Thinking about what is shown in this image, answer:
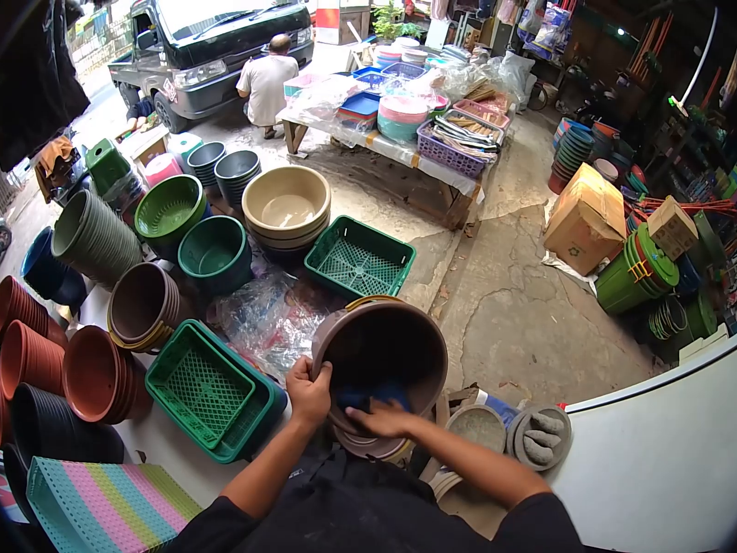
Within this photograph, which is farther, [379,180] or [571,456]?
[379,180]

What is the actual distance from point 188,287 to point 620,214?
8.804ft

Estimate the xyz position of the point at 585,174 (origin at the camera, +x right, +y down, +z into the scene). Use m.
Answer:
(1.652, -0.792, 1.594)

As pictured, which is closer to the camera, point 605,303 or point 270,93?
point 605,303

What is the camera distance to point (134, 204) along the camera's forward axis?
36.86 inches

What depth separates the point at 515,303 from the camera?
1620 mm

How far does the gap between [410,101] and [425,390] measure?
161.4cm

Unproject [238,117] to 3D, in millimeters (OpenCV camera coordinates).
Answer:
(-1226, -1492, 2157)

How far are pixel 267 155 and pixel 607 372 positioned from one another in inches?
125.49

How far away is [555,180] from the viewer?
85.44 inches

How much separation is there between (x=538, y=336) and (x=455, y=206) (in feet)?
3.258

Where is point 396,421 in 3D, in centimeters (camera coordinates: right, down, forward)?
(4.3, 23.2, 41.2)

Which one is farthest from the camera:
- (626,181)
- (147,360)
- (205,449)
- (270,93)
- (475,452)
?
(626,181)

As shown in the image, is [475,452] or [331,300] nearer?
[475,452]

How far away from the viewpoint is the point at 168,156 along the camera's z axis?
113.3 cm

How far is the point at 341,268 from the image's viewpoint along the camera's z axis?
1069 millimetres

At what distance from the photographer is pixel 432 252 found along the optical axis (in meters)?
1.773

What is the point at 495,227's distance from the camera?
6.342ft

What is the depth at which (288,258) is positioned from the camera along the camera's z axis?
1090 millimetres

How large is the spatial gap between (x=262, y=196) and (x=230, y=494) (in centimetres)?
93.4

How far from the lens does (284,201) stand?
3.412 feet

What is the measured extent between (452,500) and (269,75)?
267.1cm

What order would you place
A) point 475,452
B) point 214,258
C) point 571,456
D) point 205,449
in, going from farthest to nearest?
point 214,258 > point 571,456 > point 205,449 > point 475,452
